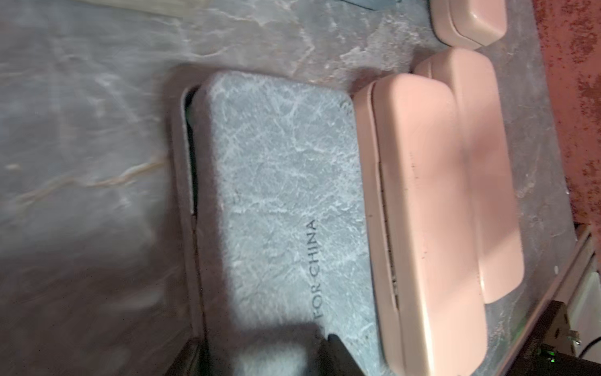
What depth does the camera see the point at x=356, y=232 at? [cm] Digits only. 11.3
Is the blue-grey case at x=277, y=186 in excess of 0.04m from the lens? yes
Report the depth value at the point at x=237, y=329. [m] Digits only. 0.077
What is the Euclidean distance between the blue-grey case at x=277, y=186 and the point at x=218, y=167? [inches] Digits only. 0.8
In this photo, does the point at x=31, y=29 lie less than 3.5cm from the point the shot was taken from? no
